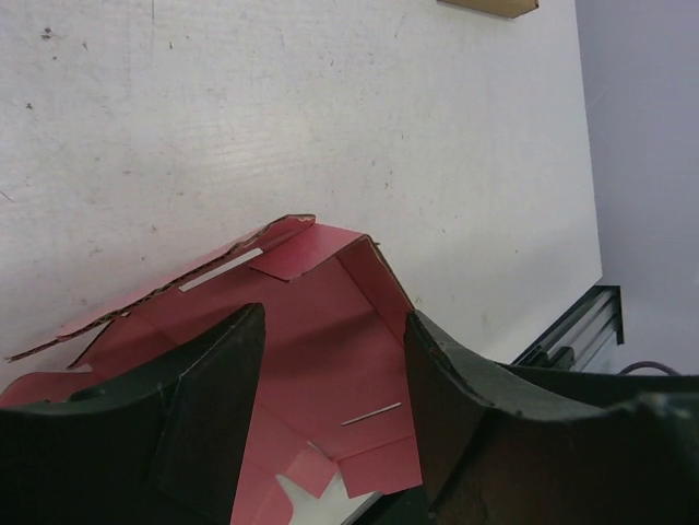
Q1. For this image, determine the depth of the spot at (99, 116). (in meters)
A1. 0.169 m

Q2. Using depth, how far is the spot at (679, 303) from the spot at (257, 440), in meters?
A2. 0.638 m

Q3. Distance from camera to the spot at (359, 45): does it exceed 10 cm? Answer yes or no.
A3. yes

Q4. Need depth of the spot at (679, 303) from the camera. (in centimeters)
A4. 59.2 cm

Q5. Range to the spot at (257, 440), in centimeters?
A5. 20.7 cm

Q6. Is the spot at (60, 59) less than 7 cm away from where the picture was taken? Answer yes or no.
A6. no

